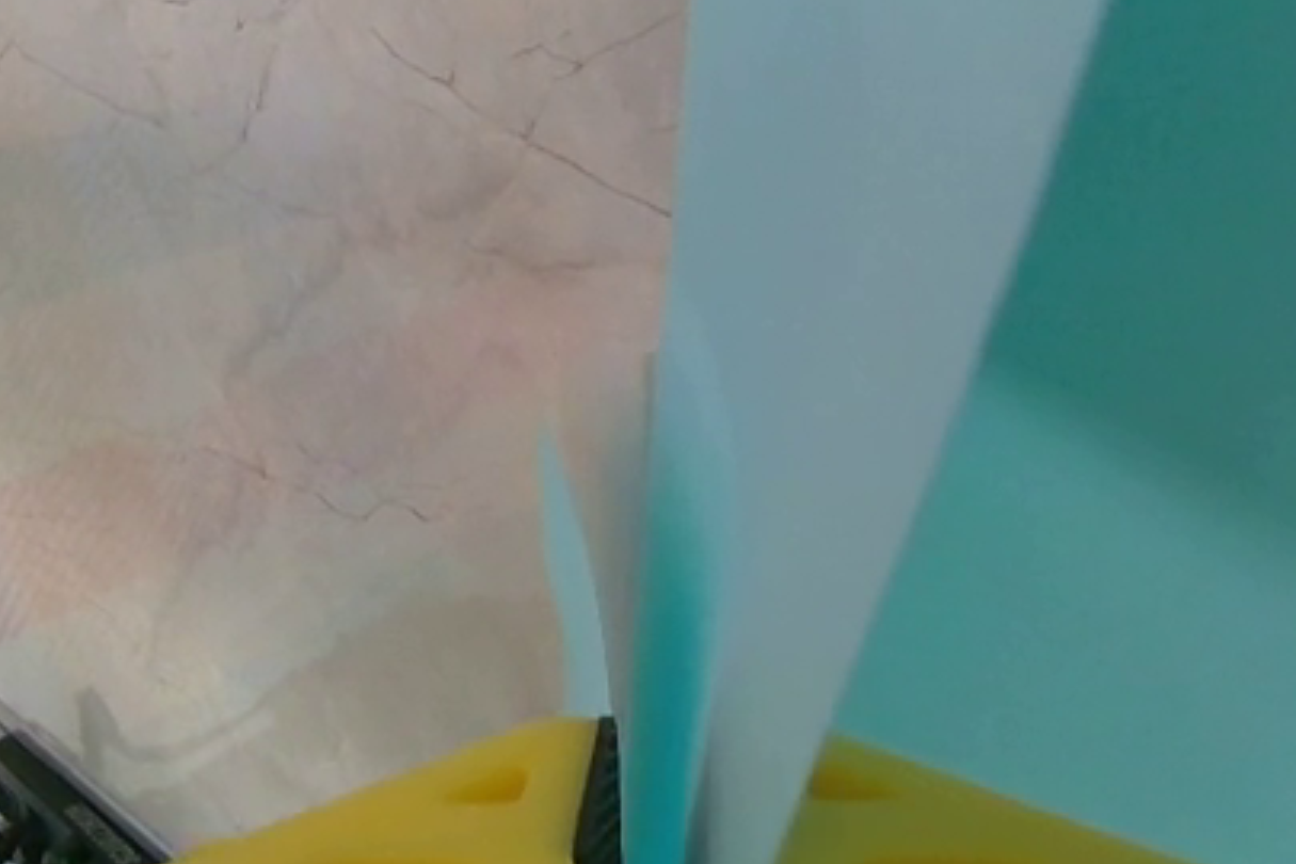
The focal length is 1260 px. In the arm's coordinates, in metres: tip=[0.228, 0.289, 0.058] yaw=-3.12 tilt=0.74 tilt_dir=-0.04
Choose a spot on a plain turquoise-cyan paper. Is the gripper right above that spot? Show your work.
Plain turquoise-cyan paper: pixel (1288, 587)
Spot straight below the gripper: (974, 522)
Gap right in the image ≈ 0.028 m
Gap up in the image ≈ 0.004 m
Image right, in the arm's axes = (cos(yaw), sin(yaw)) = (cos(-3.12), sin(-3.12)) = (-1.000, -0.022)
Image up, in the arm's axes = (-sin(yaw), cos(yaw)) = (0.022, -1.000)
Move = gap right · image right + gap up · image up = 0.028 · (-1.000, -0.022) + 0.004 · (0.022, -1.000) = (-0.028, -0.005) m
Goal = tip + move = (0.228, 0.289) + (-0.028, -0.005) = (0.200, 0.284) m
Distance to move = √((-0.028)² + (-0.005)²) = 0.028 m
Lined up (within 0.02 m)? 0.028 ≥ 0.02, so no
